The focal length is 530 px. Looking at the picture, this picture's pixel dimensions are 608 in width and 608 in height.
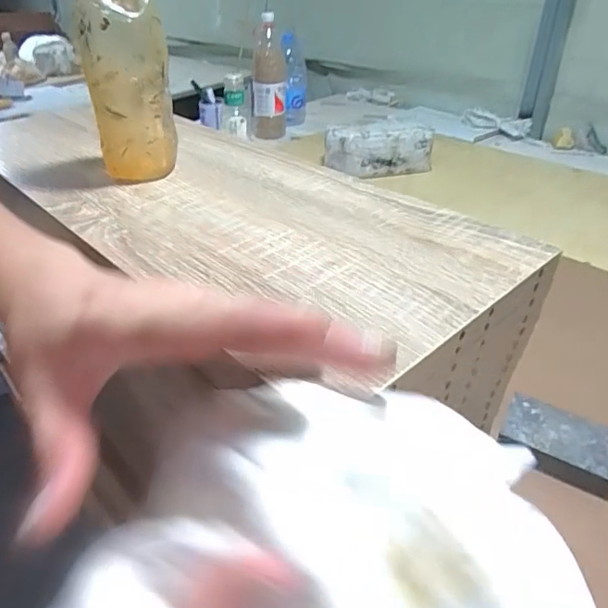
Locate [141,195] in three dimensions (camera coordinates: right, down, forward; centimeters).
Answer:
(-14.1, -9.4, 43.9)

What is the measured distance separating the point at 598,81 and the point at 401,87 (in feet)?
1.910

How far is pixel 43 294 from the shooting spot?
0.214 meters

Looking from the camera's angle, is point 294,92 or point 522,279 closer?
point 522,279

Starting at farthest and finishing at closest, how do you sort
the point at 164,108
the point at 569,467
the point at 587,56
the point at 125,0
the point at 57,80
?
the point at 57,80, the point at 587,56, the point at 569,467, the point at 164,108, the point at 125,0

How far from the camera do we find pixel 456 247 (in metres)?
0.374

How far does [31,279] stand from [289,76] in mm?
1346

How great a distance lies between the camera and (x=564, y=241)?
937 mm

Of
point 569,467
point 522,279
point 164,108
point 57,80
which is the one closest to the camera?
point 522,279

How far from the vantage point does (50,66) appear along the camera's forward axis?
7.143 feet

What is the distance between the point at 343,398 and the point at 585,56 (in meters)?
1.442

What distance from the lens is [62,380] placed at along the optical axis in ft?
0.656

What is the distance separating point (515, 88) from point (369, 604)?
62.66 inches

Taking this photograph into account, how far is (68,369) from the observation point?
7.77 inches

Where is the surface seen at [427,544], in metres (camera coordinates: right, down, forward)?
(0.036, 0.072, 0.167)

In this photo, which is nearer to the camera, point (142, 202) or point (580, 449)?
point (142, 202)

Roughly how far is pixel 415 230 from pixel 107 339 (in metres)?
0.268

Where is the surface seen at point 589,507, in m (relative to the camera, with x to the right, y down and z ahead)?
(0.252, 0.180, 0.511)

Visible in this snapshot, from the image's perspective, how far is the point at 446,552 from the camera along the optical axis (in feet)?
0.543

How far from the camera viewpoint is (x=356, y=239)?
1.249 feet

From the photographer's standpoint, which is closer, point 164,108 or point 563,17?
point 164,108

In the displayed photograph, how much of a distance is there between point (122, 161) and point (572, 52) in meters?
1.274

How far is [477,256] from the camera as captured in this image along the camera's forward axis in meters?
0.366
